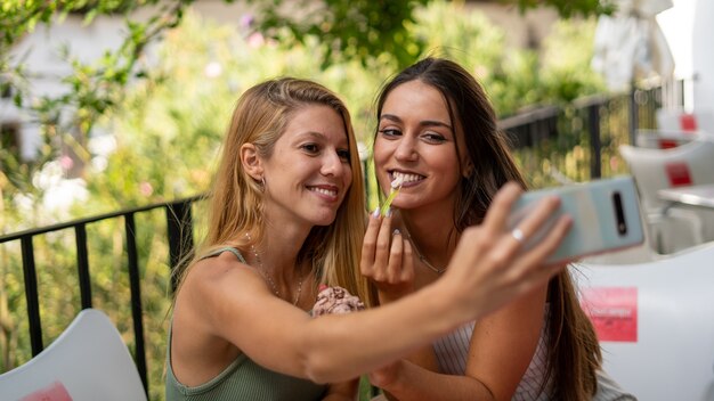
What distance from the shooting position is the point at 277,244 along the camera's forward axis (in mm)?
2188

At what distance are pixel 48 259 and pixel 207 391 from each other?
9.44 ft

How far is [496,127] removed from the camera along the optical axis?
2.31m

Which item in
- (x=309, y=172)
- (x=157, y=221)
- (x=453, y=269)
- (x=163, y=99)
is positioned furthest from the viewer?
(x=163, y=99)

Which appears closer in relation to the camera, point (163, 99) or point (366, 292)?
point (366, 292)

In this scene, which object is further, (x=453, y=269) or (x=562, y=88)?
(x=562, y=88)

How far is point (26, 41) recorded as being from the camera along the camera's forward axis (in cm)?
1339

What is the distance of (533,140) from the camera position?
6.03 metres

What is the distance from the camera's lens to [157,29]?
405 centimetres

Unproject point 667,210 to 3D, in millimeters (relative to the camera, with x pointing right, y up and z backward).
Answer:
(1637, -51, -4918)

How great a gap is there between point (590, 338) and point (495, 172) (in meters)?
0.46

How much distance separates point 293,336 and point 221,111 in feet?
17.7

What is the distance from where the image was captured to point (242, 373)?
2016mm

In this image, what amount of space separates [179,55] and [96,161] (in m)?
2.23

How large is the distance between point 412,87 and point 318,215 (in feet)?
1.31

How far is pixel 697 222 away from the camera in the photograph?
15.6ft

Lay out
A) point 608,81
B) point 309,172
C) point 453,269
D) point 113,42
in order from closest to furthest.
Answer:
point 453,269, point 309,172, point 608,81, point 113,42

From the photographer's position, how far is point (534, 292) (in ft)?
6.51

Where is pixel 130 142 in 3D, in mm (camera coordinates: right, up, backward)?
(-1494, 380, -6164)

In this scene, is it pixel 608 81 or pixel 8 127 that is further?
pixel 608 81

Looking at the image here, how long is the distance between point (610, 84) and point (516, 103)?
102 centimetres

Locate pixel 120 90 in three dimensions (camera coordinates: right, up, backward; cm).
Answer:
(-107, 50, -421)

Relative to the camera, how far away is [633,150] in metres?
5.34
